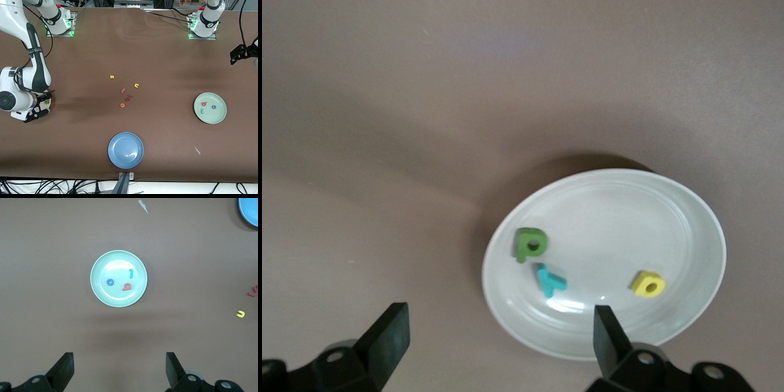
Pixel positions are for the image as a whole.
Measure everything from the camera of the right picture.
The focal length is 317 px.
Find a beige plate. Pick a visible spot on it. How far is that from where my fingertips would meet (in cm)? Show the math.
Where the fingertips would meet: at (504, 312), depth ≈ 16.4 cm
Beige plate: at (685, 220), depth ≈ 25.3 cm
Forward = object depth − fingertip depth = 25.3 − 16.4 = 8.9 cm
Right of the fingertips ≈ 14.0 cm
Down from the fingertips ≈ -4.1 cm
Total distance = √(forward² + right² + down²) = √(8.9² + 14.0² + (-4.1)²) = 17.1 cm
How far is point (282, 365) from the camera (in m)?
0.109
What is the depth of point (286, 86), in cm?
21.7
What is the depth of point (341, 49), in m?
0.207
